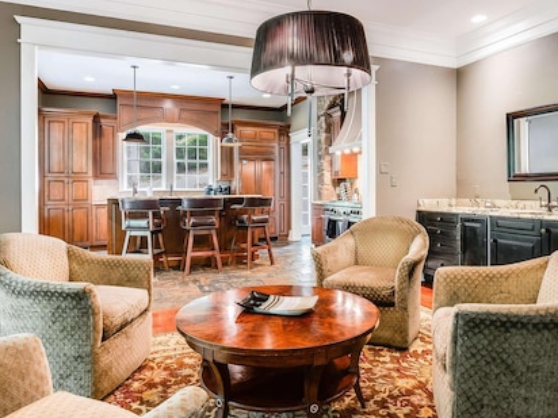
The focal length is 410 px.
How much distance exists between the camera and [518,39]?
409cm

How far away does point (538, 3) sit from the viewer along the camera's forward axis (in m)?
3.77

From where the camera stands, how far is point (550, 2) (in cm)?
368

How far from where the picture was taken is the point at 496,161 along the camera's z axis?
174 inches

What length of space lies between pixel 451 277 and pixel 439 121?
3225 millimetres

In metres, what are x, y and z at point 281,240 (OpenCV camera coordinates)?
(0.06, 0.63, 8.59)

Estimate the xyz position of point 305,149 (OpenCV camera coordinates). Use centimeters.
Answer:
(57, -126, 864)

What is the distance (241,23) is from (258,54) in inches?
81.5

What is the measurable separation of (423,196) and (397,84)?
133 centimetres

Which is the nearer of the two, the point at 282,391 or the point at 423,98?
the point at 282,391

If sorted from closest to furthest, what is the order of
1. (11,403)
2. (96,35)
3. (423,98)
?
(11,403)
(96,35)
(423,98)

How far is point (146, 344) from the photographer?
8.86ft

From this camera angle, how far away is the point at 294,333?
1.83 meters

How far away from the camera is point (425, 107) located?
4.75 meters

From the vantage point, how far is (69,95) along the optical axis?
25.9 ft

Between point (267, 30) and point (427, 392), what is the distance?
6.84 feet

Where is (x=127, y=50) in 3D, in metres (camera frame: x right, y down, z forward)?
(-1.31, -1.39, 3.61)

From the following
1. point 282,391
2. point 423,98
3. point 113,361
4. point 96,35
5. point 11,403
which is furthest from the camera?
point 423,98

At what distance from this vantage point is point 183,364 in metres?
2.68

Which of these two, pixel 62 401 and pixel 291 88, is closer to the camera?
pixel 62 401

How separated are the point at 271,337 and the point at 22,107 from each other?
2874 millimetres

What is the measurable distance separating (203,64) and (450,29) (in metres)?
2.76

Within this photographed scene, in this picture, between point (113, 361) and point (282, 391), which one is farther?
point (113, 361)
